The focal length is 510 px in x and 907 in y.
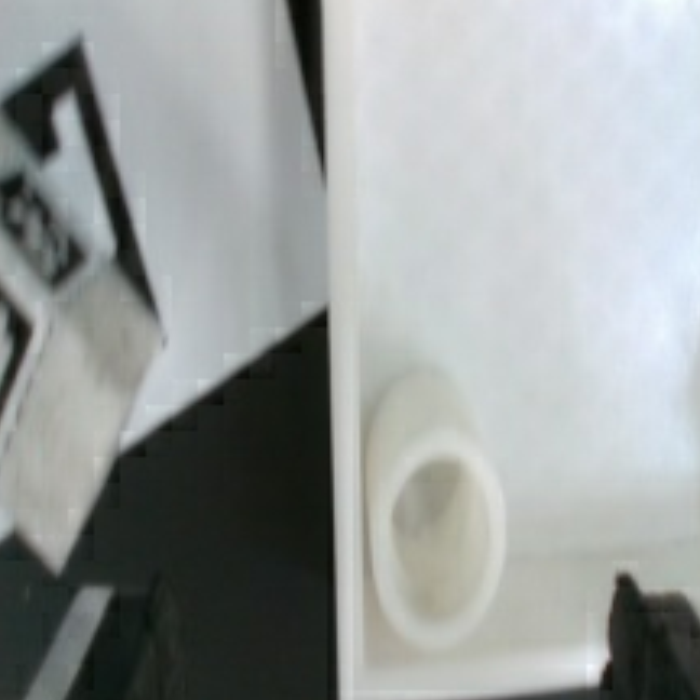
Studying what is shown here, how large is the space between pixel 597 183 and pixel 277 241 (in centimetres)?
9.1

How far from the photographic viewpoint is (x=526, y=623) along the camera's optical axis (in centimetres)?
14.6

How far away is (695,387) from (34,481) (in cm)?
18.3

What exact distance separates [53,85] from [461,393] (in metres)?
0.12

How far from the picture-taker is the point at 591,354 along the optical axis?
0.15 m

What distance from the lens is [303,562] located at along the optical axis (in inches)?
6.35

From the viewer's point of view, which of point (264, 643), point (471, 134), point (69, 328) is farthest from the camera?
point (264, 643)

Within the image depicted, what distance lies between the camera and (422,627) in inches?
5.29

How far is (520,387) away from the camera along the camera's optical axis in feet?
0.51

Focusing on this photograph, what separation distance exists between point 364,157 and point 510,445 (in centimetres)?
6.7

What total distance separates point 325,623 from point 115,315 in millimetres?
82

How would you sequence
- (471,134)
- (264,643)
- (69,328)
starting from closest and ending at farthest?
(69,328) < (471,134) < (264,643)

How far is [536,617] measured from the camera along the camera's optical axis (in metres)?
0.15

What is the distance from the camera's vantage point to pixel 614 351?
15.3 centimetres

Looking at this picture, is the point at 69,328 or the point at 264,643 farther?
the point at 264,643

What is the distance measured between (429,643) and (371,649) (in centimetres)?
1.6

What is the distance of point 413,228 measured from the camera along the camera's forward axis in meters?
0.14

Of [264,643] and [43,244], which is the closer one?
[43,244]

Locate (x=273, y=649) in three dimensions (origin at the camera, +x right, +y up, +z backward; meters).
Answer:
(-0.025, -0.054, -0.166)

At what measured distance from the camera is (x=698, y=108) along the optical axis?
0.466 ft

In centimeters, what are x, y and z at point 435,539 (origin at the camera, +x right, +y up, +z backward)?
(2.6, -3.2, -15.3)

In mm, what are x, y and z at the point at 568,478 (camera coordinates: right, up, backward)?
(69, -23, -160)

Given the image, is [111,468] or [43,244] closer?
[43,244]
